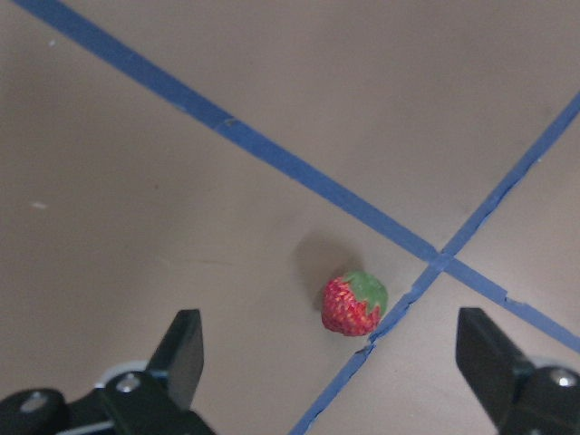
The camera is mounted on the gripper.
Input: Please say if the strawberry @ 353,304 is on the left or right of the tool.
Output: right
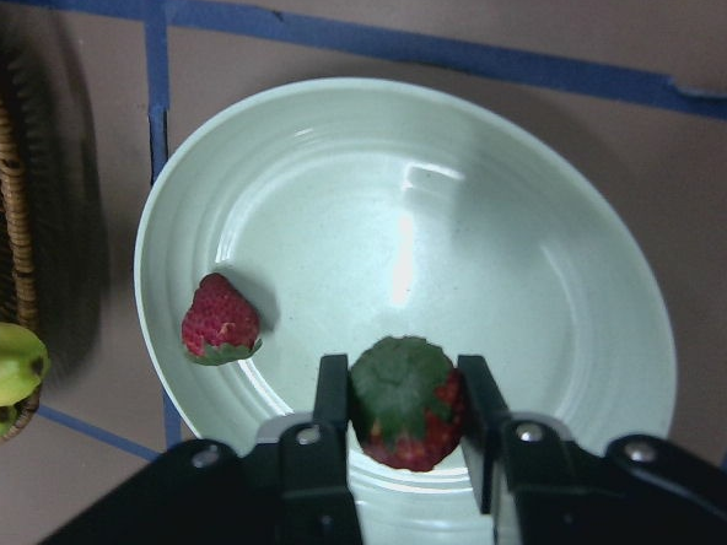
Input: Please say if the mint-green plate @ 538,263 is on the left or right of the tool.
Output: right
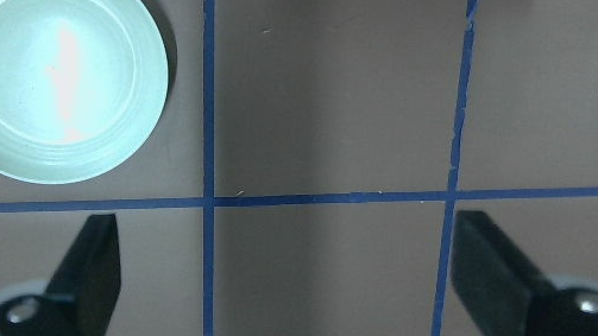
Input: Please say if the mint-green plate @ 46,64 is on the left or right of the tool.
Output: left
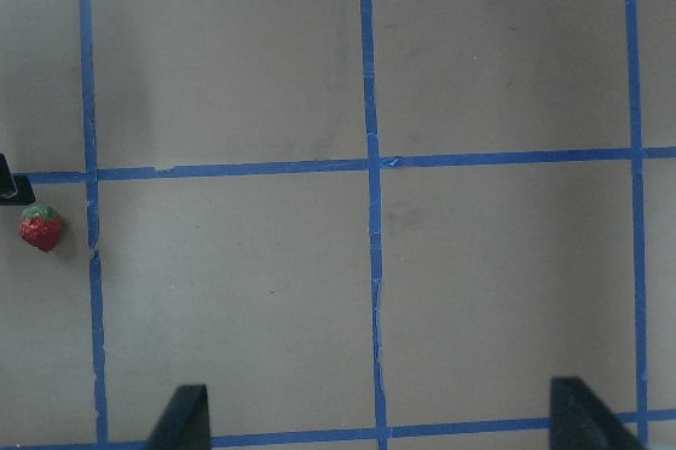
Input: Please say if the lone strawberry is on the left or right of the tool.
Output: left
